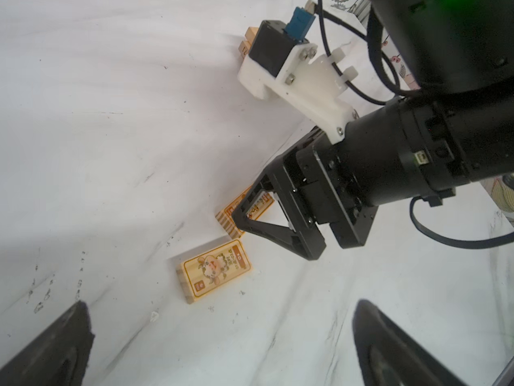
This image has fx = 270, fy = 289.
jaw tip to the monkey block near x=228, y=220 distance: 16 cm
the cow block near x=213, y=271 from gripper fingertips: 13 cm
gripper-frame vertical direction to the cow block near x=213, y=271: down
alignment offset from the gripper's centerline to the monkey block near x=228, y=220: right: 1 cm and down: 7 cm
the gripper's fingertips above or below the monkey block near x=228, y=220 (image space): below
